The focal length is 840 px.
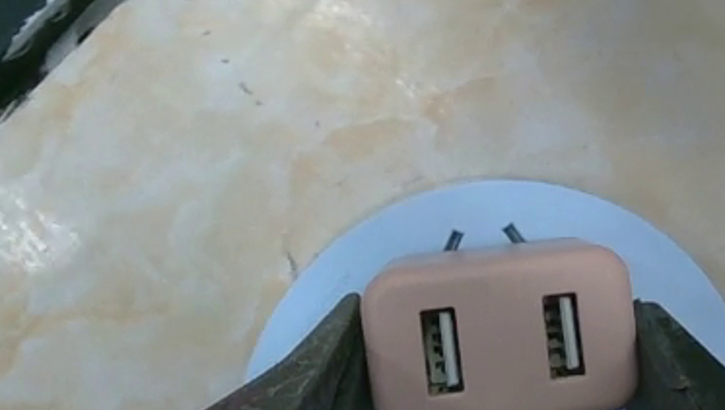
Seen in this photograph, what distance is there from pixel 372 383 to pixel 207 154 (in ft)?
0.287

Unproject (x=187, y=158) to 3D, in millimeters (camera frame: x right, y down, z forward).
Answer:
(-37, -10, 196)

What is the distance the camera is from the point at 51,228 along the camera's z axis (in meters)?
0.197

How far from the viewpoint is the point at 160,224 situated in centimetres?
19.7

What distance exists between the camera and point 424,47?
0.195m

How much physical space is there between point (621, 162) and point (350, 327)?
0.097 meters

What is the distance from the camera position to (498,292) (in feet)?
0.396

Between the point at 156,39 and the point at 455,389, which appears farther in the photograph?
the point at 156,39

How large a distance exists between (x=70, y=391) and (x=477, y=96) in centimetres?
11.1

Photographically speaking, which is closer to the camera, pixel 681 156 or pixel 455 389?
pixel 455 389

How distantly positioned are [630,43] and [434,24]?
4.7 cm

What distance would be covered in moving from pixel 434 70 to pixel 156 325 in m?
0.084

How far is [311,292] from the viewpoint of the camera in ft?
0.570

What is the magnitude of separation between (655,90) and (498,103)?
0.128 feet

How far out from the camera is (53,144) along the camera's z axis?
196 mm

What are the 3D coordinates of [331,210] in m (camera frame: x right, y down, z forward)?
(-0.006, 0.001, 0.197)

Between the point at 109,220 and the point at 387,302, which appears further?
the point at 109,220

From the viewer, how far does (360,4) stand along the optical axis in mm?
194

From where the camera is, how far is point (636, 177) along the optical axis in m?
0.197

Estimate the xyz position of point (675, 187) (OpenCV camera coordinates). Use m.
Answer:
(0.077, -0.004, 0.197)

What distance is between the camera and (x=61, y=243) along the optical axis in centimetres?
19.7
